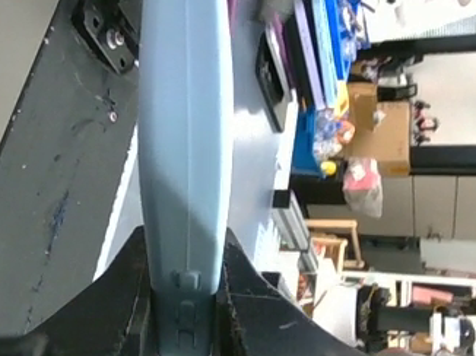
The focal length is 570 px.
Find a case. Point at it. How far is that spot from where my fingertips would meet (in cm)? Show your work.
Where the fingertips would meet: at (184, 240), depth ≈ 14.9 cm
Case: at (181, 80), depth ≈ 7.1 cm
Forward = object depth − fingertip depth = 7.1 − 14.9 = -7.8 cm
Right of the fingertips ≈ -0.1 cm
Down from the fingertips ≈ -3.0 cm
Total distance = √(forward² + right² + down²) = √((-7.8)² + (-0.1)² + (-3.0)²) = 8.4 cm
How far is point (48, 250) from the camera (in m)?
0.335
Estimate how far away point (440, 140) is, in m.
4.736
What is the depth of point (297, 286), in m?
0.910
